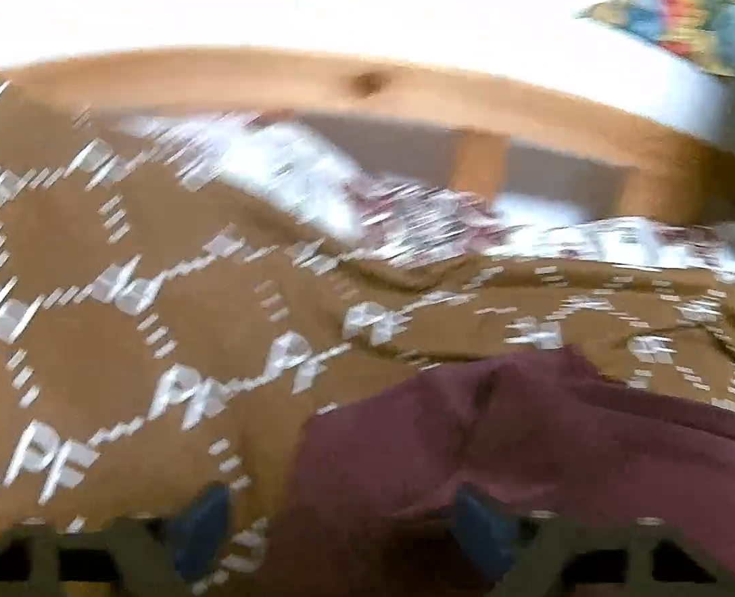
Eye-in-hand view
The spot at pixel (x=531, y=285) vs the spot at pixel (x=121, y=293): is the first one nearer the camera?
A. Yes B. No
B.
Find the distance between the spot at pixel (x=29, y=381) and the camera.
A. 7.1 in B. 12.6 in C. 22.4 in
A.
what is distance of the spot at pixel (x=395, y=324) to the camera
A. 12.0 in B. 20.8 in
A.
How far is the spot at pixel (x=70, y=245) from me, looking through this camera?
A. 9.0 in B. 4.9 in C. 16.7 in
A.
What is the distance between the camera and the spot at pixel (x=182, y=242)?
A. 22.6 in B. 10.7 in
B.
